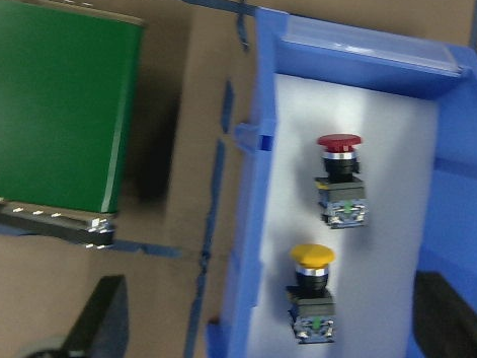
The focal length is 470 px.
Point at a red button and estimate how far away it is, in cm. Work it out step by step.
Position in the image: (337, 142)
Endpoints: (318, 143), (360, 143)
Size in the image = 360 − 318 = 42 px
Actual size ≈ 3.5 cm
Depth = focal length × actual size ÷ size in the image = 470 × 3.5 ÷ 42 = 39.2 cm
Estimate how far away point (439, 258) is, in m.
0.41
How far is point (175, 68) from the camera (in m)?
0.44
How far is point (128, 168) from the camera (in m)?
0.44
